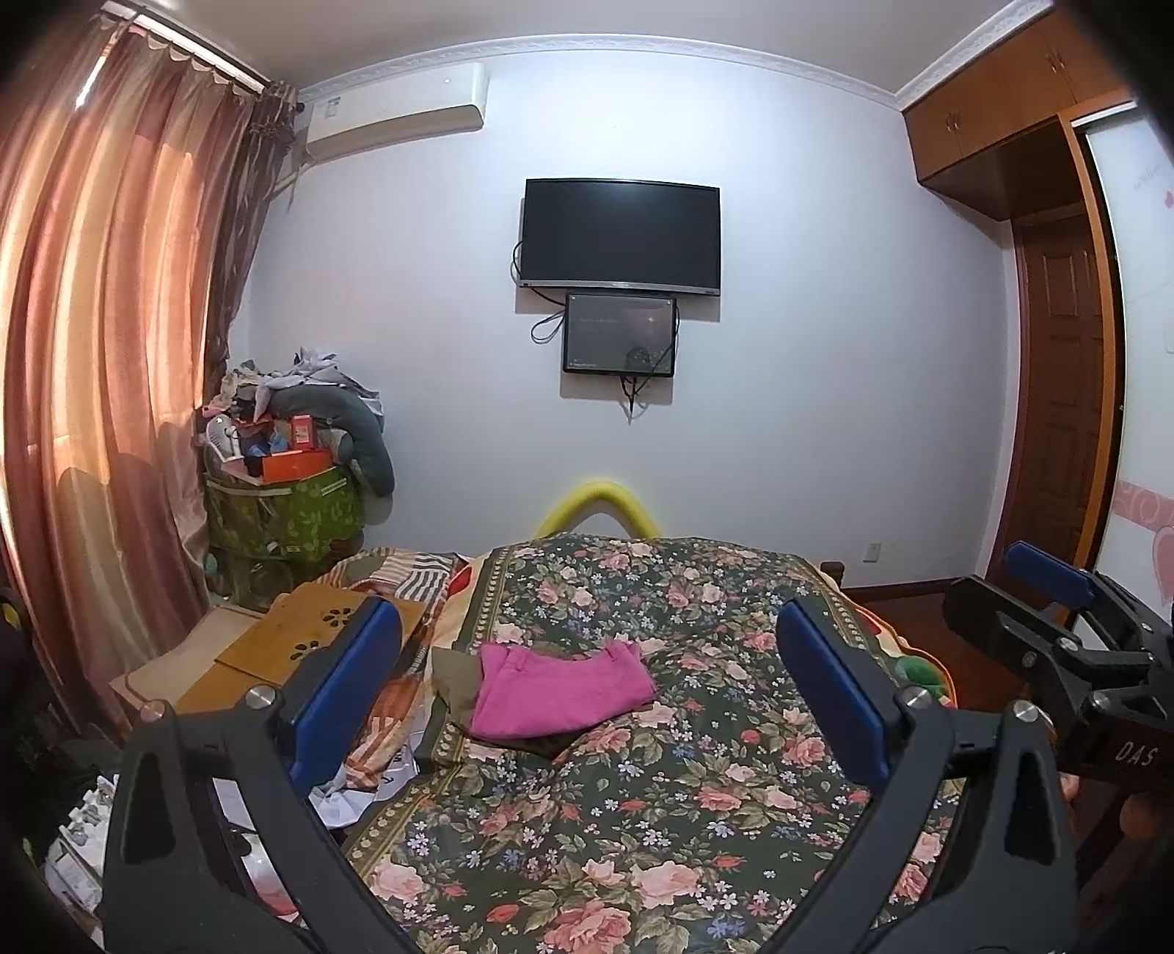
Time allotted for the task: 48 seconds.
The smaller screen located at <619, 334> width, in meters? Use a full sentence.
Width-wise, the smaller screen located at <619, 334> comes in at 0.39 metres.
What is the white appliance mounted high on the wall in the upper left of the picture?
It is an air conditioner.
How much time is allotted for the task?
The time allotted for the task is 48 seconds.
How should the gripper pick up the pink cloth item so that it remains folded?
It should grasp all of the folded layers together and lift them slowly.
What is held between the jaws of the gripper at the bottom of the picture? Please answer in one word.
Nothing
